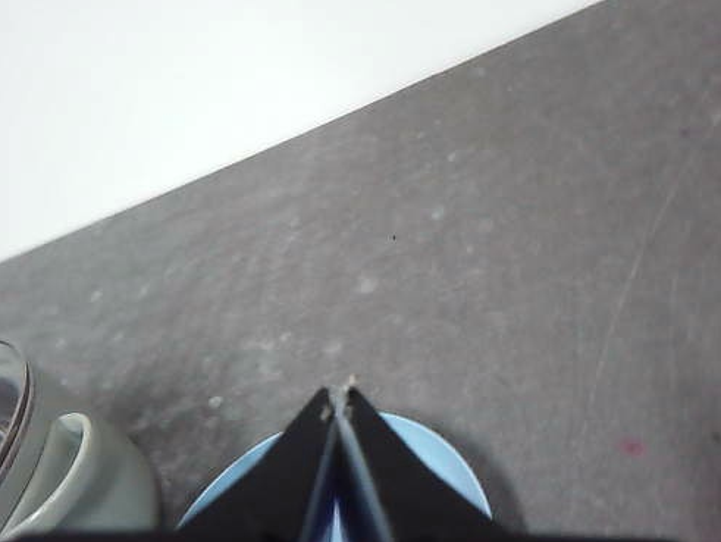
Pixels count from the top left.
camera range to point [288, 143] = 0.806 m
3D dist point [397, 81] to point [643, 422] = 0.537 m
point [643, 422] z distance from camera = 0.331 m
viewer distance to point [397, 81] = 0.770 m
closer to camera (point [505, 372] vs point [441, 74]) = point [505, 372]
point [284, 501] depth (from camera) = 0.085 m
